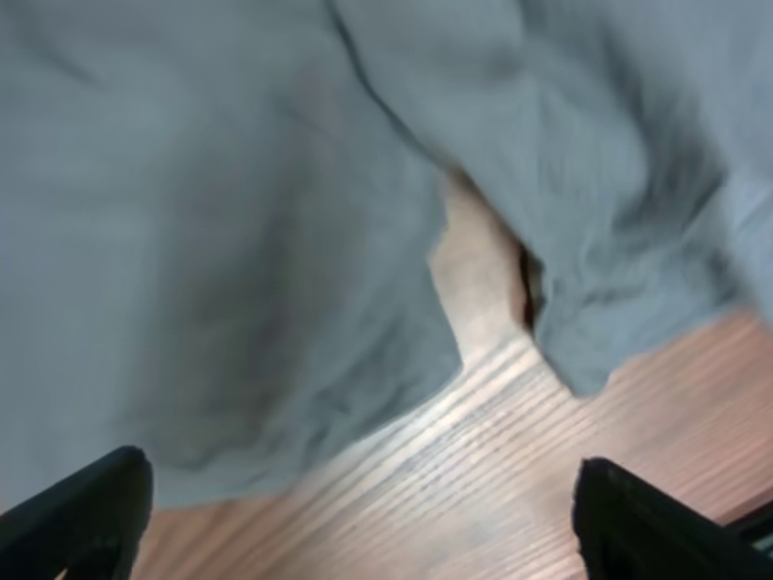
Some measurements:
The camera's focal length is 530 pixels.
In this picture, the grey cloth @ <173, 211> is left of the gripper or right? Answer: Left, as far as I can tell.
